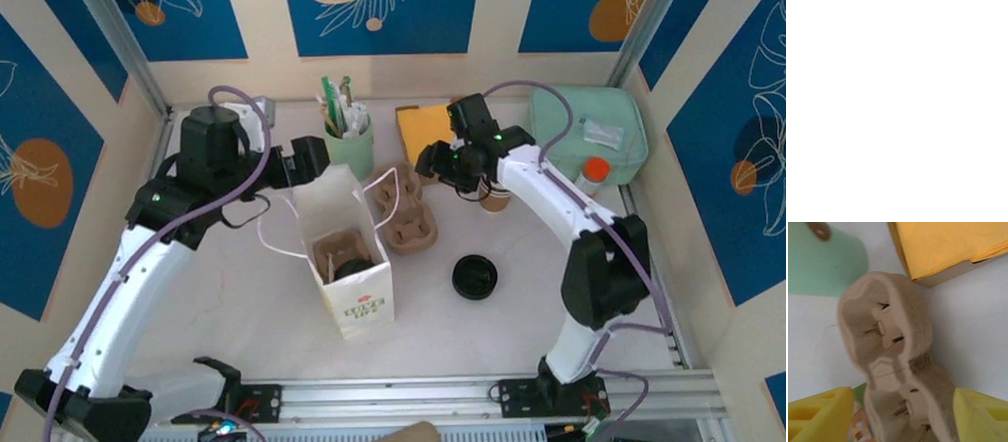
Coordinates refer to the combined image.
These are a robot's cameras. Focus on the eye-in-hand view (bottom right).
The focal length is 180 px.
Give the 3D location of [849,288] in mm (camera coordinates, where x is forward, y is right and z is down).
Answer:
(206, -55, -49)

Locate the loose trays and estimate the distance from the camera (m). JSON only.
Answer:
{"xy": [889, 341], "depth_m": 0.235}

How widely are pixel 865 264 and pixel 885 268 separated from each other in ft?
0.11

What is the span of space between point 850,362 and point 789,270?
18.3 centimetres

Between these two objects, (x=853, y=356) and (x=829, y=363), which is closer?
(x=853, y=356)

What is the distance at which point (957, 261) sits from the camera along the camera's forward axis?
18.2cm

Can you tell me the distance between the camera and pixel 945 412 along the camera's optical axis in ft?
0.51

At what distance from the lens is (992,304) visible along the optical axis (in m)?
0.21

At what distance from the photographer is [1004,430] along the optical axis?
0.183ft

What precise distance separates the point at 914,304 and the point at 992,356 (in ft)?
0.39

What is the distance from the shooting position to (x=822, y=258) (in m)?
0.22

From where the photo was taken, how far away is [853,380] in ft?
1.07

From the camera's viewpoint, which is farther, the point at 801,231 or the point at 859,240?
the point at 859,240

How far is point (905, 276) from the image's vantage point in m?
0.19

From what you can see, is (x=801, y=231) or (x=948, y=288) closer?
(x=801, y=231)

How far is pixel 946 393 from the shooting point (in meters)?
0.17

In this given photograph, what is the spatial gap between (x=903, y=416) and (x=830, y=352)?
0.20 meters

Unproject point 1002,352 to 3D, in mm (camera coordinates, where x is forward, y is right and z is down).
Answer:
(205, 121, 24)
